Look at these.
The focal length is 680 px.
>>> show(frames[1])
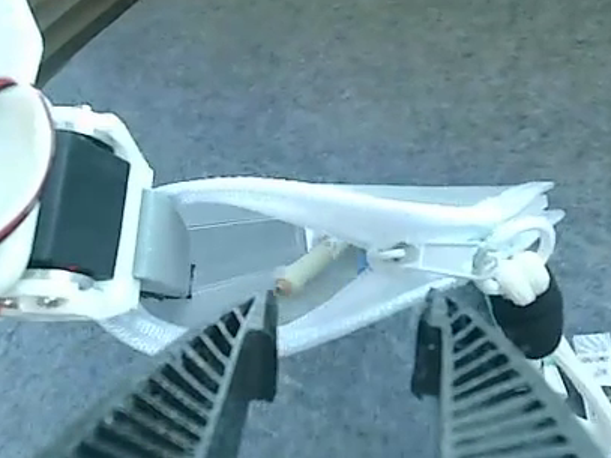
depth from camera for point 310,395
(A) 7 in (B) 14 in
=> B
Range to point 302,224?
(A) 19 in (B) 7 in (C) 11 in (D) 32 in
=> B
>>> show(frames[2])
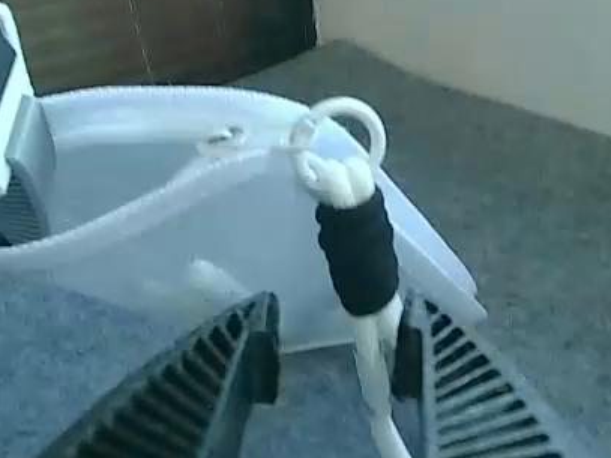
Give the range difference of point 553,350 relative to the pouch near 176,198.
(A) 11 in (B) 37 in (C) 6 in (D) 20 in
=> C
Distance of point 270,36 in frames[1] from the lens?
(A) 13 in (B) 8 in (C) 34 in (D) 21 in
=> D
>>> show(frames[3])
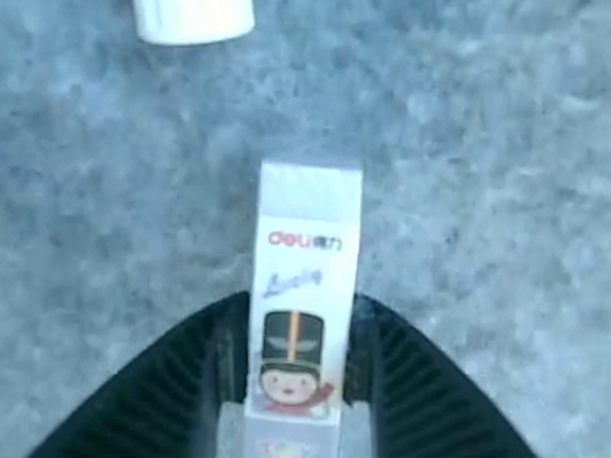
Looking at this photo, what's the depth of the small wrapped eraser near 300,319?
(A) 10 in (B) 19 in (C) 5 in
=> C
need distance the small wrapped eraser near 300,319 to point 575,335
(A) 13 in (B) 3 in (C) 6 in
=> B
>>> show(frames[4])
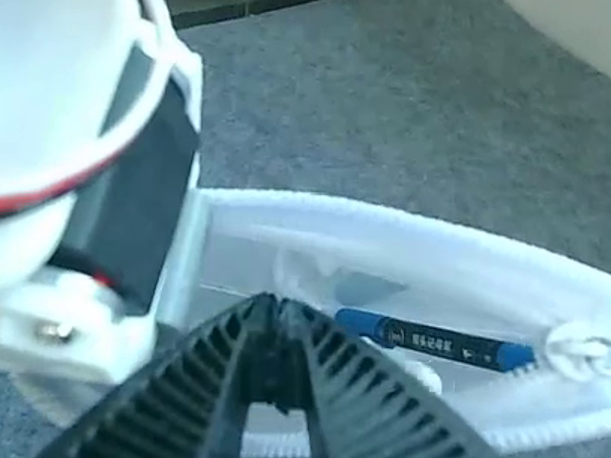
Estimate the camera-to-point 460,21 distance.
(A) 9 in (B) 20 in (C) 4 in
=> B
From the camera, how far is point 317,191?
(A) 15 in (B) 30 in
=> A
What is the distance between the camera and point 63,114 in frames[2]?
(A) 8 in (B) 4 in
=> A
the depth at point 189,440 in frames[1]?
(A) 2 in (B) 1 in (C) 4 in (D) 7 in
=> C
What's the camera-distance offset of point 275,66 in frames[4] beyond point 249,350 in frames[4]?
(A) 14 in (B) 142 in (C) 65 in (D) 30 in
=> A
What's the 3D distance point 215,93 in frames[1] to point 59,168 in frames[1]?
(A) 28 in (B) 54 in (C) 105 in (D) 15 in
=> D
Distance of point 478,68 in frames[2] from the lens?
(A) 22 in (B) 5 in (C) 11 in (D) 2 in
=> A
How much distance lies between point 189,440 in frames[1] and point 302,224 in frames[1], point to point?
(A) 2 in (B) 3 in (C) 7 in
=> B
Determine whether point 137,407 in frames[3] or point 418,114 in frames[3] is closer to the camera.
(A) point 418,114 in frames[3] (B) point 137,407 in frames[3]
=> B
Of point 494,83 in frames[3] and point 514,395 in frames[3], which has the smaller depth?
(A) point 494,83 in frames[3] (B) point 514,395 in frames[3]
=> A
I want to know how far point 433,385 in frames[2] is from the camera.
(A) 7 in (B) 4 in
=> B
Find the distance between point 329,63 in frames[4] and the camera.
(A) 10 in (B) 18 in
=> B
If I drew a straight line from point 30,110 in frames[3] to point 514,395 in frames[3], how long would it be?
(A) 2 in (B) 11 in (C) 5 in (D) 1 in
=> C
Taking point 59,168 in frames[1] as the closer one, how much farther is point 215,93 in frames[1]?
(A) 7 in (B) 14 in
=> B
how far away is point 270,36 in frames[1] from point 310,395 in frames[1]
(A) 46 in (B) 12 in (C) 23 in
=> B
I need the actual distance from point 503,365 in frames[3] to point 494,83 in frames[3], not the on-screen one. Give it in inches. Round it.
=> 3 in.
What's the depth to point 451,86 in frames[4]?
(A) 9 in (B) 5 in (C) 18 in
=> C
